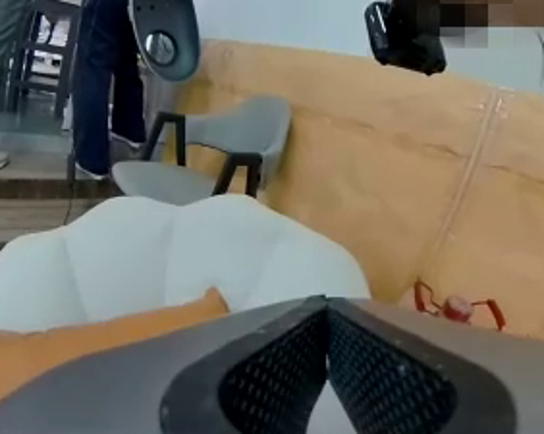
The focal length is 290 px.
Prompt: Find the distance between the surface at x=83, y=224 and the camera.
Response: 24.1 inches

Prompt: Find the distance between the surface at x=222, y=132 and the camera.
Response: 44.5 inches

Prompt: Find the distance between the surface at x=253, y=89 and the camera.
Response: 47.6 inches

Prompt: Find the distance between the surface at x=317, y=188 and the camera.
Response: 39.9 inches

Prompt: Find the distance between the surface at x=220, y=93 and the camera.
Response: 54.7 inches

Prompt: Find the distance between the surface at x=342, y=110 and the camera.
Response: 35.1 inches

